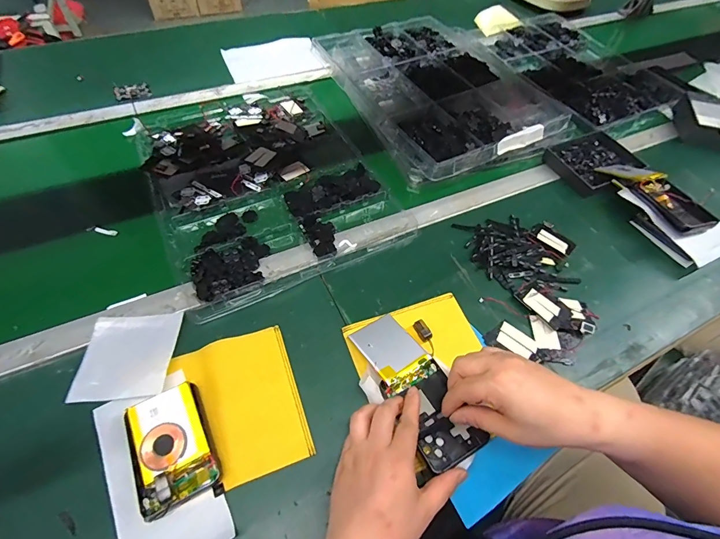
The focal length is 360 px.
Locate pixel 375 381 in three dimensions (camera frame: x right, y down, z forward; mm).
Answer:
(17, 121, 388)

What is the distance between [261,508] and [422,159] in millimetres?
505

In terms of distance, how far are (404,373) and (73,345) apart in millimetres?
382

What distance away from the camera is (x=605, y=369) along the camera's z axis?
43.2cm

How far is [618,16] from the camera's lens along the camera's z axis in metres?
1.06

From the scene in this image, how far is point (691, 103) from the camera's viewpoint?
726 mm

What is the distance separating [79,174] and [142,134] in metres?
0.12

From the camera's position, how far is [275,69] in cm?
78.8

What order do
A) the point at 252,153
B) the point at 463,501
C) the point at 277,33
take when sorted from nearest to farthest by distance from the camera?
the point at 463,501 → the point at 252,153 → the point at 277,33

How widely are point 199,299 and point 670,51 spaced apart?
1279mm

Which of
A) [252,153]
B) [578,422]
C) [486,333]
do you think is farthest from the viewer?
[252,153]

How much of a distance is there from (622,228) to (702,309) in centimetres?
15.4

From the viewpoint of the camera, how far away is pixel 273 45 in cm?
82.9

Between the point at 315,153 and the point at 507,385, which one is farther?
the point at 315,153

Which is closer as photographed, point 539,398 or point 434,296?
point 539,398

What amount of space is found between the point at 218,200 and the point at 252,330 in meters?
0.22

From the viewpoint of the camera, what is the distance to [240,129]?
634mm

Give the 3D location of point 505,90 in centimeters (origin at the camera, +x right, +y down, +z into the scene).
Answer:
(28.7, -35.4, 71.1)

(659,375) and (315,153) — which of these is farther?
(659,375)

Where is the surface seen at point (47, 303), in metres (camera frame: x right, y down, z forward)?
(-0.392, 0.043, 0.452)

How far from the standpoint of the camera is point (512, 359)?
331mm

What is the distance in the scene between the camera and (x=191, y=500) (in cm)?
33.4

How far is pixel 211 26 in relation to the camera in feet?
3.03
